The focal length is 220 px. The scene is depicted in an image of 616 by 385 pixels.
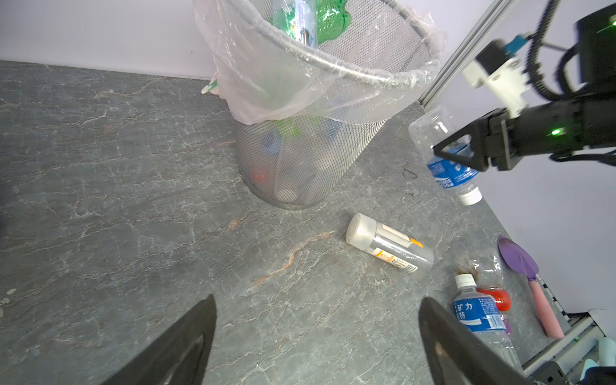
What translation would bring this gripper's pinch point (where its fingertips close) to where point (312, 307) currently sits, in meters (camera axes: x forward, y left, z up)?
(0.250, -0.001, -0.124)

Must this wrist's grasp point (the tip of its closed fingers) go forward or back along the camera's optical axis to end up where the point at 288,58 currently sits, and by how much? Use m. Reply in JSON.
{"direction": "forward", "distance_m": 0.085}

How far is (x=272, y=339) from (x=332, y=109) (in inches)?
11.77

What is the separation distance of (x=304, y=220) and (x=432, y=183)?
0.390m

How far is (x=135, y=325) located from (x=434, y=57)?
0.468 m

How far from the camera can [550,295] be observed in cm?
54.2

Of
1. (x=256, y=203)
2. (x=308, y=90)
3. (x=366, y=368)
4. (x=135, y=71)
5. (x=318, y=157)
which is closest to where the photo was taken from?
(x=308, y=90)

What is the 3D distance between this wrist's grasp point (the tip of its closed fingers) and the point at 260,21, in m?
0.201

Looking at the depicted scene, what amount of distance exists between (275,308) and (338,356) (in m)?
0.114

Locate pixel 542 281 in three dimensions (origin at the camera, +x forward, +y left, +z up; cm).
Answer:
(55.8, -59.4, -22.3)

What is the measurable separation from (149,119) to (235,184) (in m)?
0.214

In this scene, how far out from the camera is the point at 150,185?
363mm

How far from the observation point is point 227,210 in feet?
1.252

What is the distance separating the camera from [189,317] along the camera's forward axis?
0.259 ft

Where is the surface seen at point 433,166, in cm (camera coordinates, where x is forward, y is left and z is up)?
(37.0, -20.7, 3.6)

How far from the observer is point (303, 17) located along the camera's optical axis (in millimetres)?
304

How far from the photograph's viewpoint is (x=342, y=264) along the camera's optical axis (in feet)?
1.302

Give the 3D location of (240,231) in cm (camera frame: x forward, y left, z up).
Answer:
(37.0, 12.2, -6.7)

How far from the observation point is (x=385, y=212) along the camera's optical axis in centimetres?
48.8

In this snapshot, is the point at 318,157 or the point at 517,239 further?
the point at 517,239

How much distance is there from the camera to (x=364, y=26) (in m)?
0.348

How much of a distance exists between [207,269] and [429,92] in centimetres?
90.6

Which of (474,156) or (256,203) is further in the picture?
(256,203)

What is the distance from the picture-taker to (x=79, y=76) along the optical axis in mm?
427

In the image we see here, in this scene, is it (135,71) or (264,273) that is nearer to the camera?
(264,273)

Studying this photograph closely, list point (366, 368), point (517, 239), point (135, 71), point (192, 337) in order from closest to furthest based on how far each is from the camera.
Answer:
1. point (192, 337)
2. point (366, 368)
3. point (135, 71)
4. point (517, 239)

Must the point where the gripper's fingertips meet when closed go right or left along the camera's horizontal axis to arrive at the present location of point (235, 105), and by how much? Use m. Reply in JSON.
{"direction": "left", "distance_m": 0.090}
